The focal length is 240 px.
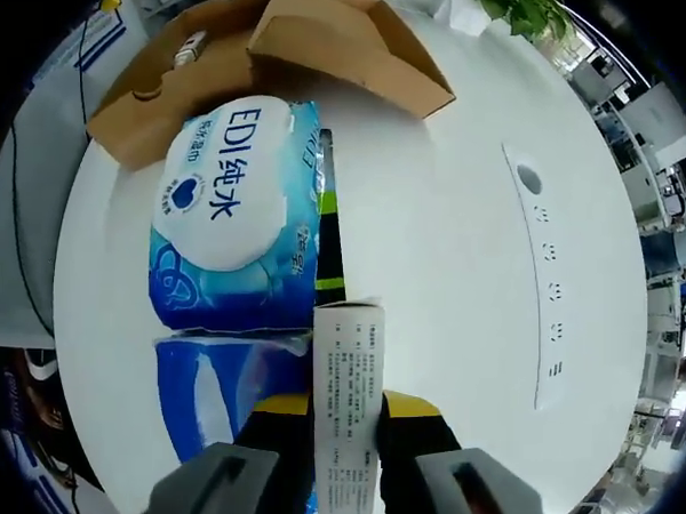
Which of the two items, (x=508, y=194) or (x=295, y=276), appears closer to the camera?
(x=295, y=276)

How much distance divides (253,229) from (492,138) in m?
0.264

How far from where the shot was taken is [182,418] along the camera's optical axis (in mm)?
79

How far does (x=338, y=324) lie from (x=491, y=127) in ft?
0.925

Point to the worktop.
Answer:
[451, 213]

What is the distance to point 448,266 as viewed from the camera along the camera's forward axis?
6.69 inches

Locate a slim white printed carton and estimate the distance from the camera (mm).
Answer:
(348, 412), 78 mm

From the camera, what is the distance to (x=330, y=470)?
0.070 metres

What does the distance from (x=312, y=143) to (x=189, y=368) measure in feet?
0.467

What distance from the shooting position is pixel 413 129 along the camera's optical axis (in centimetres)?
19.7

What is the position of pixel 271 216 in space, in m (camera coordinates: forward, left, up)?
(0.097, 0.030, 0.017)

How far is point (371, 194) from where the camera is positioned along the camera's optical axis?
0.177 m

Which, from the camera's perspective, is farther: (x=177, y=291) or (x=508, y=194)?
(x=508, y=194)

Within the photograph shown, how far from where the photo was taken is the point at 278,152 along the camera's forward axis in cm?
10.8

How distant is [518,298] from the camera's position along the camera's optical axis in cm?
17.1

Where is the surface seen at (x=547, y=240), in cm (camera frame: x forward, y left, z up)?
(18.9, -21.6, 2.4)

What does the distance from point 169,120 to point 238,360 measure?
0.183 meters

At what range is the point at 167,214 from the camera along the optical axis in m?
0.092

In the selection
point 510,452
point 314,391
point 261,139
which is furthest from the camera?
point 510,452

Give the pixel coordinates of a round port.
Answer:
(529,179)
